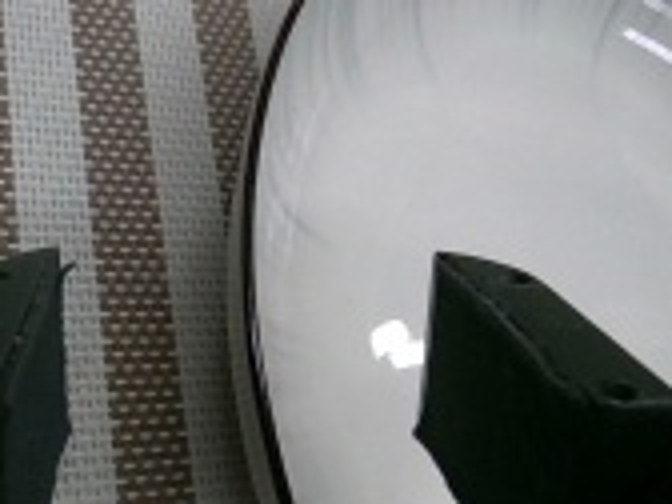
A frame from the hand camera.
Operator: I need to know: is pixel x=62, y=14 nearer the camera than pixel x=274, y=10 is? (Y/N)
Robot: Y
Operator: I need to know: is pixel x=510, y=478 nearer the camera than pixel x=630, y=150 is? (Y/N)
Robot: Y
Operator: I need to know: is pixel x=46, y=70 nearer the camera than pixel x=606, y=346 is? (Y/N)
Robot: N
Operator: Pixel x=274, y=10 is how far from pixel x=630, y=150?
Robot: 8.0 centimeters
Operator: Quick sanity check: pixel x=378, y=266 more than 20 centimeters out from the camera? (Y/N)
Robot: N
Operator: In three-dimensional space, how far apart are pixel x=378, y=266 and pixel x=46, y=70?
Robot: 6.2 centimeters
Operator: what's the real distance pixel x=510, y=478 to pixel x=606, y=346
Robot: 1.4 centimeters
